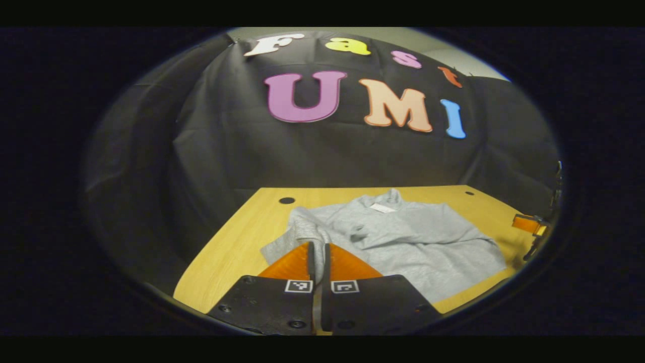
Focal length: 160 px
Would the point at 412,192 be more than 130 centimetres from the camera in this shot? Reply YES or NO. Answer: NO
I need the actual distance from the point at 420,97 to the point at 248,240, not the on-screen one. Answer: 83.1 centimetres
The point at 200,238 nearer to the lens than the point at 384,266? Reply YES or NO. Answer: NO
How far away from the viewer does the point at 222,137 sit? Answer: 51.6 centimetres
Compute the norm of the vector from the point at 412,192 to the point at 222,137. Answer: 81.5 centimetres
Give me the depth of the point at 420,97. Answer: 50.0 centimetres
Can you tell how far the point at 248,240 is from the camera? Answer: 30.6 centimetres
